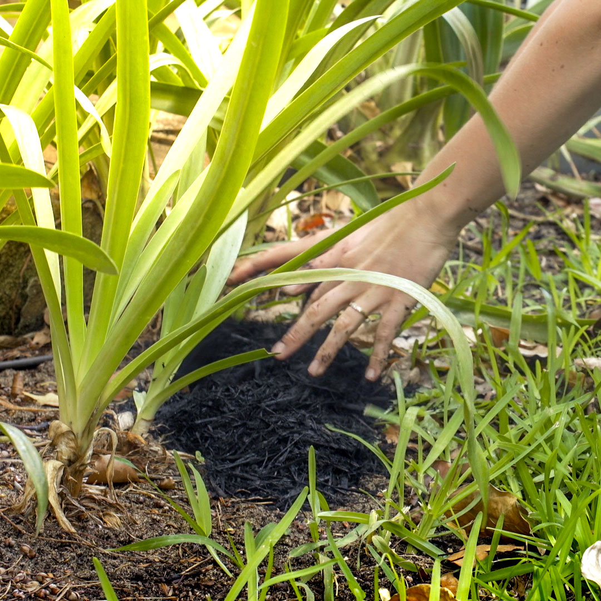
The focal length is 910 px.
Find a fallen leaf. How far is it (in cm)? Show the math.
Pixel: (493, 511)
Edges: (453, 505), (530, 524)
Size in pixels = sqrt((530 - 453)^2 + (524 - 505)^2) = 79 px
Real size ≈ 5.4 cm
Distance = focal length * real size / size in pixels = 910 * 5.4 / 79 = 62.2 cm
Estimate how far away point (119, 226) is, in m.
0.59
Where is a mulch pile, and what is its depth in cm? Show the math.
Pixel: (275, 418)
Edges: (165, 404), (378, 434)
Size in pixels = sqrt((378 - 165)^2 + (434 - 404)^2) = 215 px
Real size ≈ 17.3 cm
Distance = focal length * real size / size in pixels = 910 * 17.3 / 215 = 73.2 cm
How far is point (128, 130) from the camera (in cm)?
57.1
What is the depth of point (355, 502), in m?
0.66
